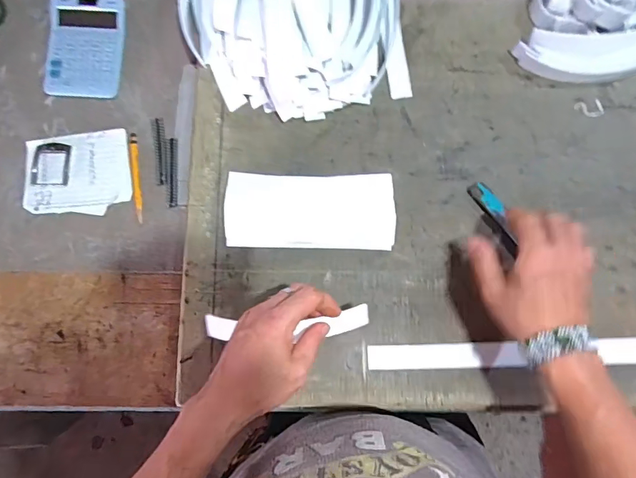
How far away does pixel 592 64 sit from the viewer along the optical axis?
51.7cm

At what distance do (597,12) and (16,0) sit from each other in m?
0.748

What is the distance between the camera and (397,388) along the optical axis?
464 millimetres

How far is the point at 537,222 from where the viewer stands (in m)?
0.400

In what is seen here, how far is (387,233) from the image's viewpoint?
49.3 cm

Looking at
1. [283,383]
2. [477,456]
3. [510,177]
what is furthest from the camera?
[510,177]

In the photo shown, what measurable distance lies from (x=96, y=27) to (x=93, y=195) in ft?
0.734

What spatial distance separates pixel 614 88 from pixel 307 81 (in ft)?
1.257

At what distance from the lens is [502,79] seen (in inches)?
20.87

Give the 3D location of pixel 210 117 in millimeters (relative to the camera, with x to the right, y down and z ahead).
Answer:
(-134, -151, 528)

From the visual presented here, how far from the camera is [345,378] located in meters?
0.470

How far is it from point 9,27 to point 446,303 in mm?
681

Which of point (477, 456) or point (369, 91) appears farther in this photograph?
point (369, 91)

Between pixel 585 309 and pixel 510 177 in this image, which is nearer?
pixel 585 309

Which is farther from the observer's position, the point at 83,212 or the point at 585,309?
the point at 83,212

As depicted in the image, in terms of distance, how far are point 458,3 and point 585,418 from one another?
50.2 centimetres

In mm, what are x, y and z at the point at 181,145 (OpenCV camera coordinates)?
(-174, -119, 539)

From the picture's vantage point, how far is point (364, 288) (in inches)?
19.21

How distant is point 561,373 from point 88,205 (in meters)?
0.543

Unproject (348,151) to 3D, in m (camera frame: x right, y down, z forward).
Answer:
(0.037, -0.108, 0.519)

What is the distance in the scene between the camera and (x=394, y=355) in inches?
18.51

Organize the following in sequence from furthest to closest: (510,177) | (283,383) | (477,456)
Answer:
(510,177) > (477,456) > (283,383)

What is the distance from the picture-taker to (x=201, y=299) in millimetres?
485
